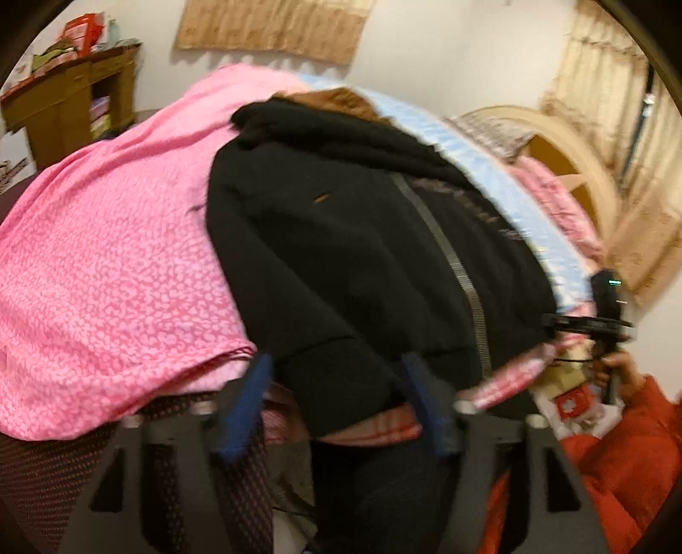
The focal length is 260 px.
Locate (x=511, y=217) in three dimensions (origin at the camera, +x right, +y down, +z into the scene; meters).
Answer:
(0.464, -0.187, 0.541)

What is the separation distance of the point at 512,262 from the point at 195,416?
0.376 meters

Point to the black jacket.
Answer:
(362, 256)

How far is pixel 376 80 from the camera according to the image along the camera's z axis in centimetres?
172.2

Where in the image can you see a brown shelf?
[73,107]

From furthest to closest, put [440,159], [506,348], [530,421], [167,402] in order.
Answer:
[440,159] → [506,348] → [167,402] → [530,421]

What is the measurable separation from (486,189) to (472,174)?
0.086 metres

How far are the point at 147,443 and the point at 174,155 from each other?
32.2cm

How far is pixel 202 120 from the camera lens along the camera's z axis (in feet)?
1.050

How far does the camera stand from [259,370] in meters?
0.099

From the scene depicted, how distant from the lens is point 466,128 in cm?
127.6

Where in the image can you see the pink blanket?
[111,256]

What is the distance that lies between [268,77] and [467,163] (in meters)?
0.836

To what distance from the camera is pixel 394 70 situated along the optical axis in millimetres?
1643

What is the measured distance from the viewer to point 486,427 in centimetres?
6.3

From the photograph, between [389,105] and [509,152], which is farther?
[509,152]

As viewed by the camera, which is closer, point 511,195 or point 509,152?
point 511,195

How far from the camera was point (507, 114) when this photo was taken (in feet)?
4.009

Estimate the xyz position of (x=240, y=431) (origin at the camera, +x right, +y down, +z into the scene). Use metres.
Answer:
(-0.028, 0.043, 0.067)

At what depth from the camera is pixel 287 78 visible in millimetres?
845
